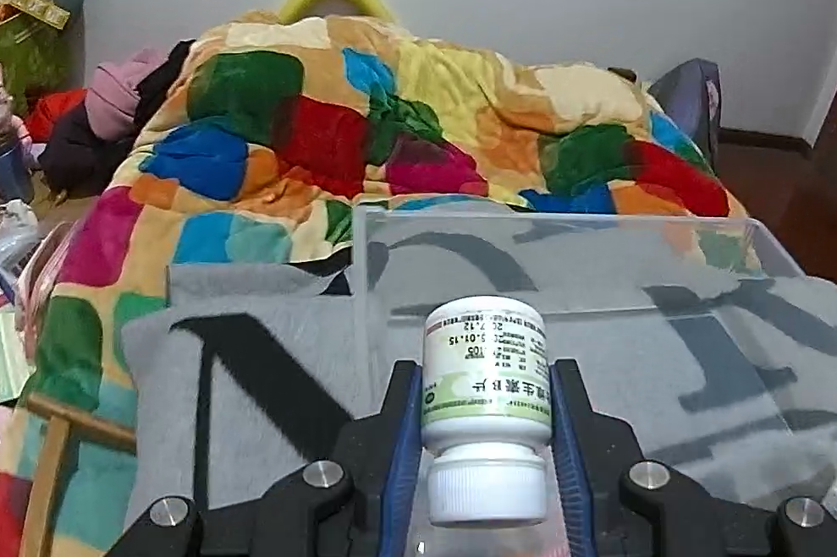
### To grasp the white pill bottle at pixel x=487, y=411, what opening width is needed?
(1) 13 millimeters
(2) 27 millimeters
2

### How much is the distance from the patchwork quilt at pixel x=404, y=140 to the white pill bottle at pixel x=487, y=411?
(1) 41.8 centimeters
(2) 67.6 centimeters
2

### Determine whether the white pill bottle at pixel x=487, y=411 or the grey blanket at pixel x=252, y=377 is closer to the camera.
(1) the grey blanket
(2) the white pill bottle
2

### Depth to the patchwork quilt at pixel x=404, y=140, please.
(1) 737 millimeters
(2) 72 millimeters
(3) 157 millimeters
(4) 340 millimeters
1

